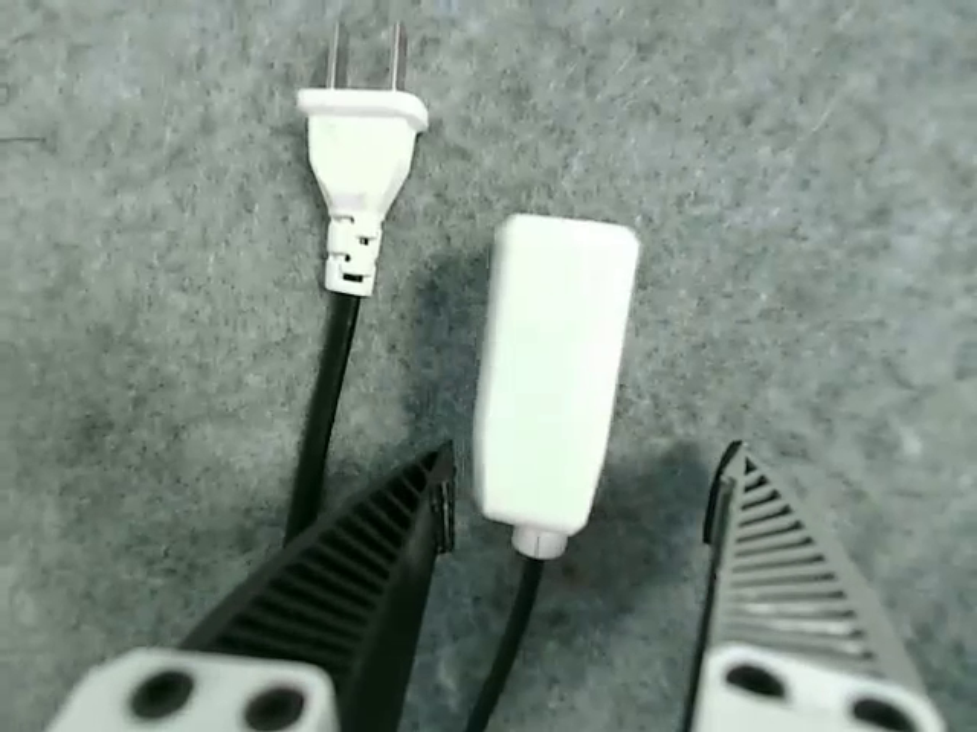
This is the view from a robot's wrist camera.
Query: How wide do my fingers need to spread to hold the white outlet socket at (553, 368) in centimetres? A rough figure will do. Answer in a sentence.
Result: The true width of the white outlet socket at (553, 368) is 2 cm.
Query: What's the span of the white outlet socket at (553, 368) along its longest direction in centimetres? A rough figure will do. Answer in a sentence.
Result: At its longest, the white outlet socket at (553, 368) measures roughly 5 cm.
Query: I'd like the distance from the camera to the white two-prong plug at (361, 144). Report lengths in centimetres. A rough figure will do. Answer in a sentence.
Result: Seen from the camera, the white two-prong plug at (361, 144) lies at a depth of 13 cm.
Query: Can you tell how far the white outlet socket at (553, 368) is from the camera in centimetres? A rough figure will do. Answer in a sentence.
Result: The photo places the white outlet socket at (553, 368) at a depth of 11 cm.
